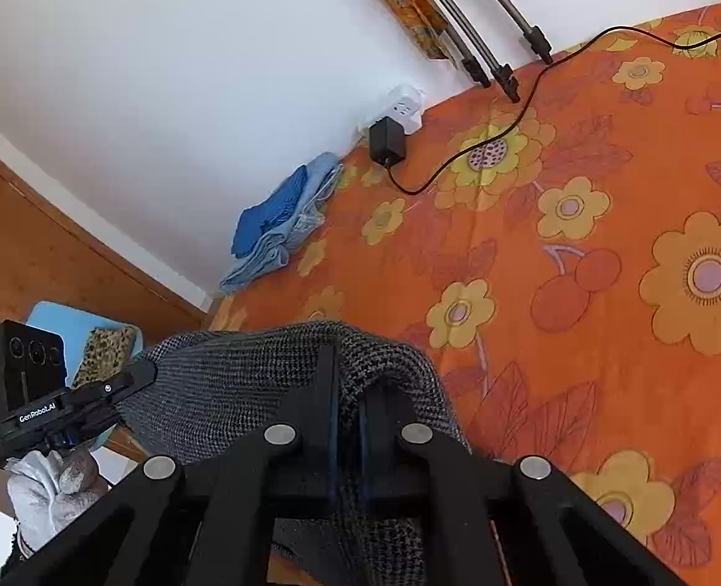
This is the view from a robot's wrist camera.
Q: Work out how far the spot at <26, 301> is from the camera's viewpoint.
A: It's 123.3 centimetres away.
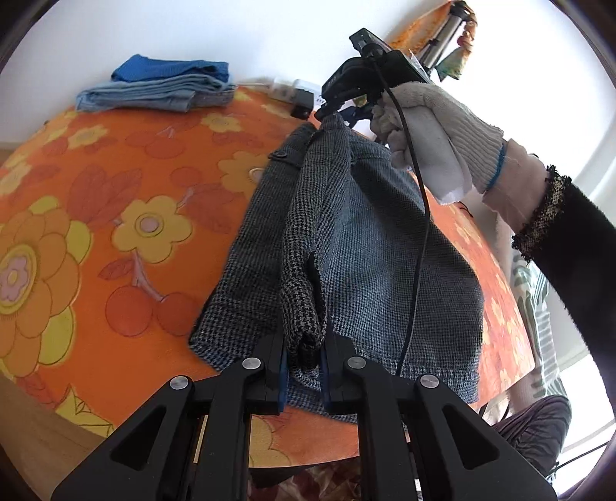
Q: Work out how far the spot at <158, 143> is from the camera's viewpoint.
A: It's 21.1 centimetres away.
